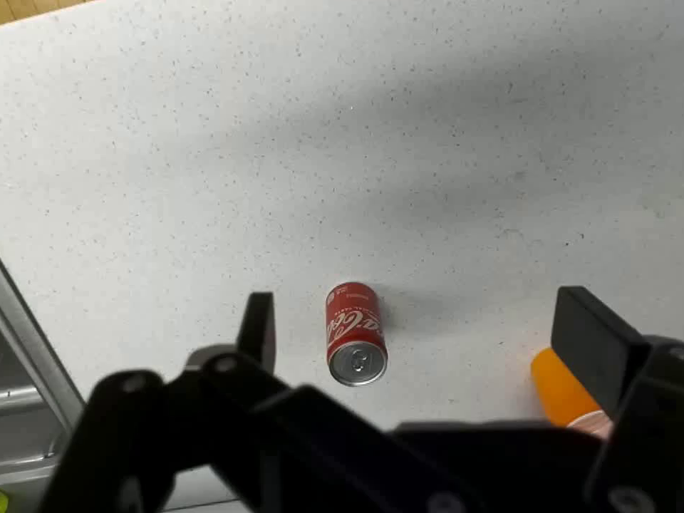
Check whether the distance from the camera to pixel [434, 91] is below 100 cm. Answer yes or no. Yes.
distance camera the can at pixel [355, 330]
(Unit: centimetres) 48.0 cm.
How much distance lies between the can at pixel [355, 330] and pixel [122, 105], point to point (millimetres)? 294 mm.
